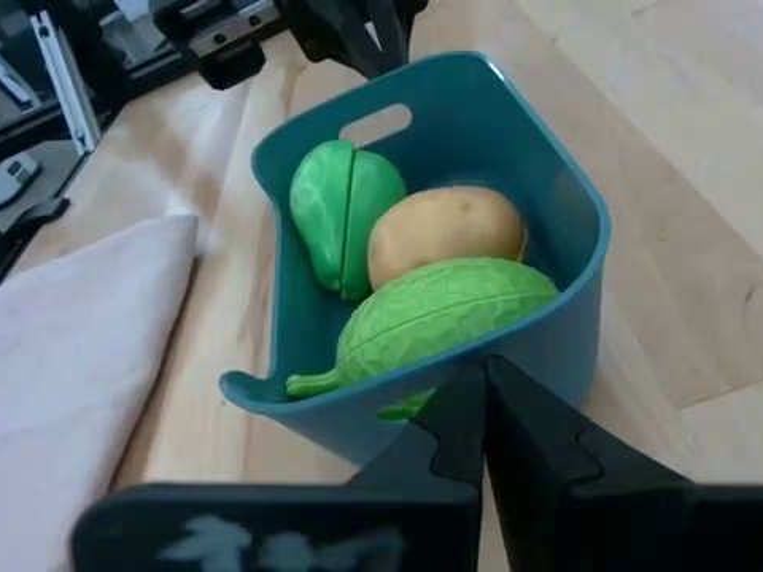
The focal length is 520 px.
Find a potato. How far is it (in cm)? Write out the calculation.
Pixel: (447, 223)
Edges: (369, 246), (519, 215)
Apparent size = √((519 - 369)² + (246 - 215)²) = 153 px
True size ≈ 5.3 cm
Depth = focal length · true size / apparent size = 520 · 5.3 / 153 = 18.0 cm
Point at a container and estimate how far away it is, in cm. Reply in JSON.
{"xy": [476, 140], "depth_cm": 21.9}
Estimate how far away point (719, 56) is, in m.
0.249
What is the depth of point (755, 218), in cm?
17.8
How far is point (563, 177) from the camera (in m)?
0.148
